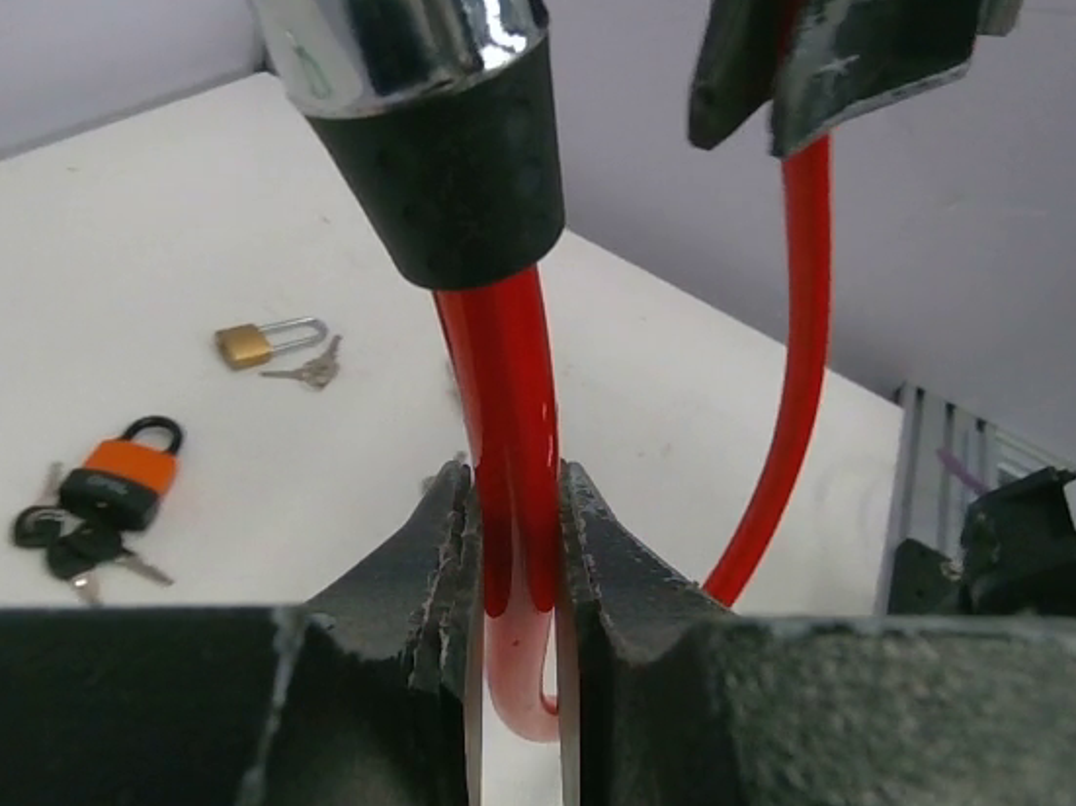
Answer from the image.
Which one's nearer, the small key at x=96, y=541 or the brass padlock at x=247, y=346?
the small key
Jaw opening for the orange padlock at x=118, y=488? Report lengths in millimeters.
43 millimeters
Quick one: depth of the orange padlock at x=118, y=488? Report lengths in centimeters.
38.3 centimeters
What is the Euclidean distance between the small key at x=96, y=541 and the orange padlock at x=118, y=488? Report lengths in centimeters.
2.7 centimeters
